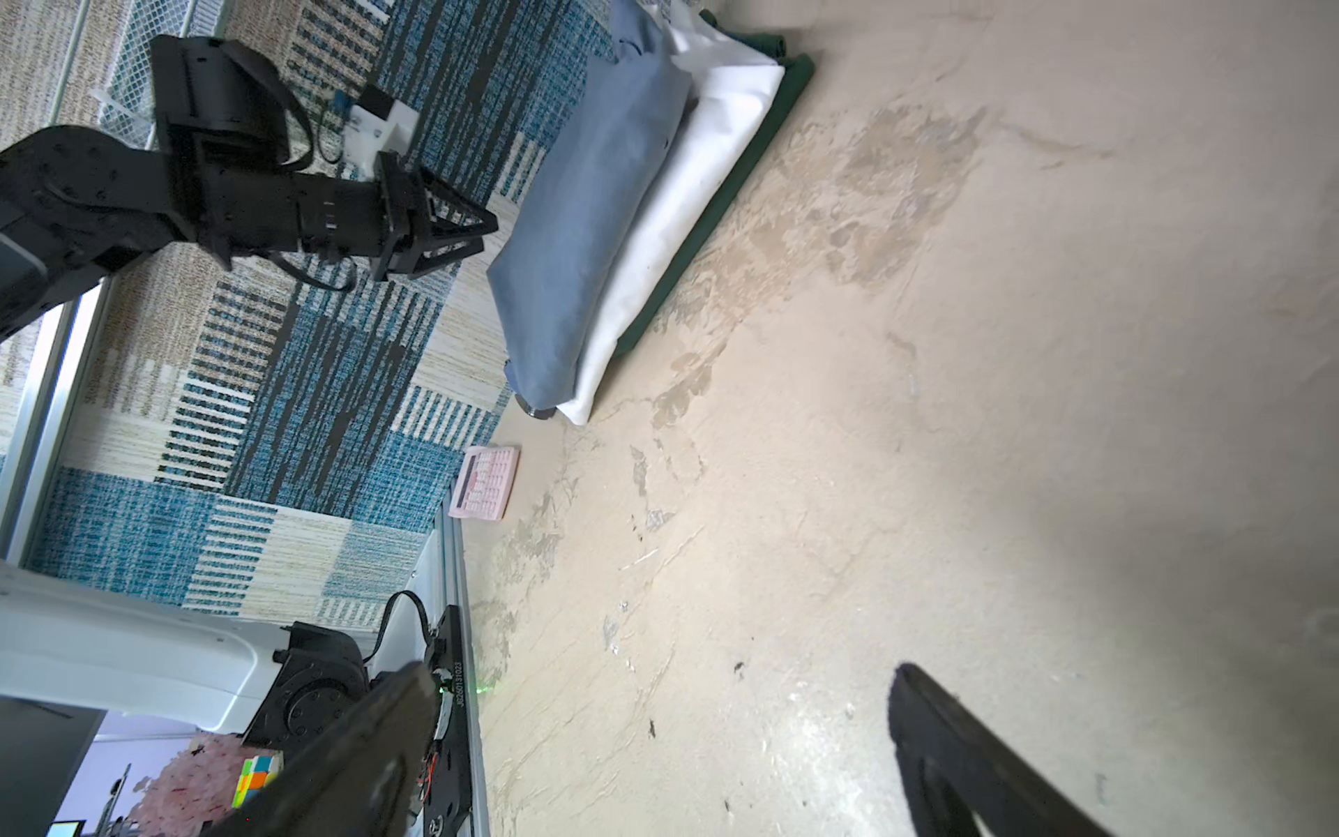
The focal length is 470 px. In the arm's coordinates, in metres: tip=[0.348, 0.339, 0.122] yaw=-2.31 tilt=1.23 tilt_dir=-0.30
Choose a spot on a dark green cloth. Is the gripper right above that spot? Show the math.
Dark green cloth: at (797, 77)
Where the gripper would land: (906, 696)
Offset right in the image ~ 0.029 m (measured parallel to the ground, though from here the point appears left of the landing spot)
Offset up in the image ~ 0.307 m
Image right, in the arm's axes = (cos(yaw), sin(yaw)) = (cos(-2.31), sin(-2.31)) = (-0.674, -0.739)
Image up, in the arm's axes = (-sin(yaw), cos(yaw)) = (0.739, -0.674)
Move = offset right * image right + offset up * image up = 0.029 * (-0.674, -0.739) + 0.307 * (0.739, -0.674) = (0.207, -0.228) m
New position = tip + move = (0.348, 0.339) + (0.207, -0.228) = (0.555, 0.111) m
Length of the move = sqrt(0.207**2 + (-0.228)**2) = 0.308 m
Lined up (within 0.02 m)? 0.308 >= 0.02, so no
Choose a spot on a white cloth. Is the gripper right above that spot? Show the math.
White cloth: at (736, 77)
Where the gripper would land: (906, 696)
Offset right in the image ~ 0.010 m (measured parallel to the ground, though from here the point appears left of the landing spot)
Offset up in the image ~ 0.284 m
Image right, in the arm's axes = (cos(yaw), sin(yaw)) = (cos(-2.31), sin(-2.31)) = (-0.674, -0.739)
Image up, in the arm's axes = (-sin(yaw), cos(yaw)) = (0.739, -0.674)
Move = offset right * image right + offset up * image up = 0.010 * (-0.674, -0.739) + 0.284 * (0.739, -0.674) = (0.203, -0.199) m
New position = tip + move = (0.348, 0.339) + (0.203, -0.199) = (0.551, 0.140) m
Length of the move = sqrt(0.203**2 + (-0.199)**2) = 0.284 m
Lined up (within 0.02 m)? 0.284 >= 0.02, so no
